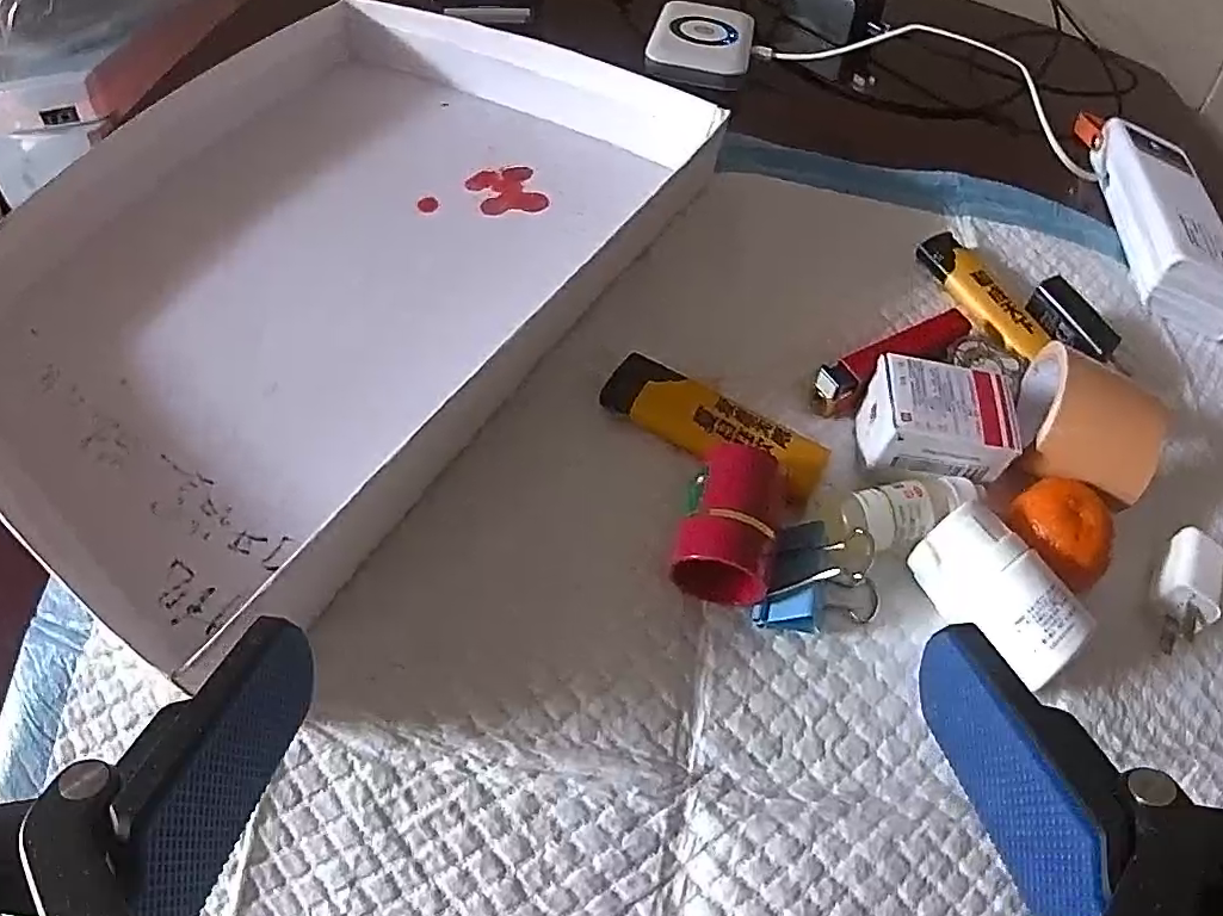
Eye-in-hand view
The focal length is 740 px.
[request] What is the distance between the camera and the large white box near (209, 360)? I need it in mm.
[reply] 253 millimeters
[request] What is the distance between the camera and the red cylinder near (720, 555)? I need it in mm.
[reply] 197 millimeters
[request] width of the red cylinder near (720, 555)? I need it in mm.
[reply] 25 millimeters
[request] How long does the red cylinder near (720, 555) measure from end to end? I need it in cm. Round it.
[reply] 5 centimeters
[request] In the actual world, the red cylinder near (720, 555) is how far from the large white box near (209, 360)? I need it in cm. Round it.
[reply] 20 centimeters
